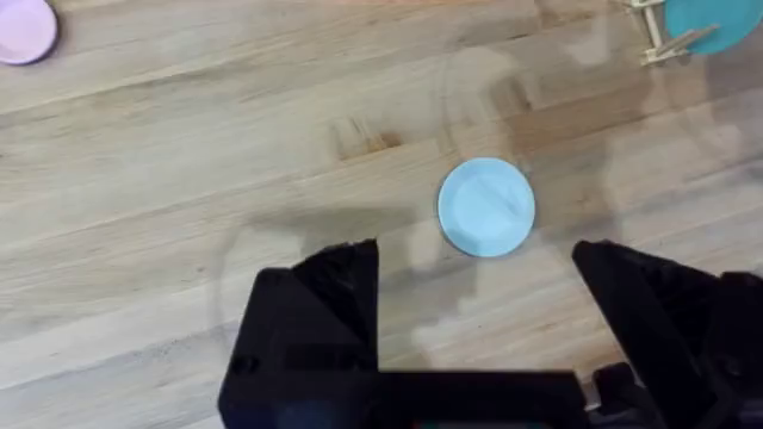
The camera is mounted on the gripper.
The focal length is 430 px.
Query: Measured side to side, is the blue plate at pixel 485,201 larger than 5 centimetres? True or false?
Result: true
